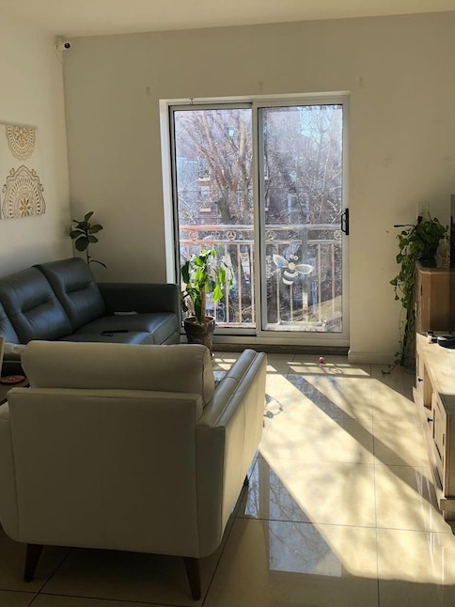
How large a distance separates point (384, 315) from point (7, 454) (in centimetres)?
338

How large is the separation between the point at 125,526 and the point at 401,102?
147 inches

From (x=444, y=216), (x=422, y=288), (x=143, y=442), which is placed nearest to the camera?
(x=143, y=442)

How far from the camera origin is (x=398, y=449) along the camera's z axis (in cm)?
353

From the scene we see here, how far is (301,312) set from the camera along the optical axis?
17.9 feet

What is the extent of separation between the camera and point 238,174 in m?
5.36

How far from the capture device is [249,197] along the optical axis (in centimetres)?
538

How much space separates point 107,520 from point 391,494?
1.39 m

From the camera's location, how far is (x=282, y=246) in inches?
212

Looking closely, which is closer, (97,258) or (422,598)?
(422,598)

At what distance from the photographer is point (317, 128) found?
16.9 ft

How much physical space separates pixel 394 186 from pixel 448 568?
10.1 ft

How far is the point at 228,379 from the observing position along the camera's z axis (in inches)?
104

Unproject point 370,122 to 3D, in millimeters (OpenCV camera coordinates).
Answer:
(1090, -1376, 4831)

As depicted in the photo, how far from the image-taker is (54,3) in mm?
4213

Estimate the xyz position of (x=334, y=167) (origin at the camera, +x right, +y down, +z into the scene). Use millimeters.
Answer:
(864, -1100, 5174)

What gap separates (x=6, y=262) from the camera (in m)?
4.60

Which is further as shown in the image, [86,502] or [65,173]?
[65,173]

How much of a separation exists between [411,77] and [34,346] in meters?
3.61

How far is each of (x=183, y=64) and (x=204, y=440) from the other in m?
3.71

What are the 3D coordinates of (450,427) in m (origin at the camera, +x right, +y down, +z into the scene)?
(0.94, 0.52, 2.73)

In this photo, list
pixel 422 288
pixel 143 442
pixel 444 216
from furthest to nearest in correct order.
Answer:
pixel 444 216 → pixel 422 288 → pixel 143 442
